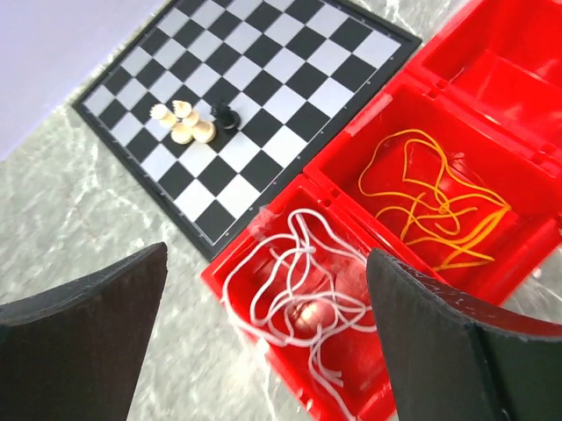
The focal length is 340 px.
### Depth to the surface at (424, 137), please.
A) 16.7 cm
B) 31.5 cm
B)

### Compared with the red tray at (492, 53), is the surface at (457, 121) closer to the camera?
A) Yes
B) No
A)

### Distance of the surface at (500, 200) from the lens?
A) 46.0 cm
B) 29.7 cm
B)

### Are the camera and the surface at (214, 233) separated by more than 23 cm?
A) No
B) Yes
B)

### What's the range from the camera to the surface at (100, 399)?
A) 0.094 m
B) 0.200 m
A)

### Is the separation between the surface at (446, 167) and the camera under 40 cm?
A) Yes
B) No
A)

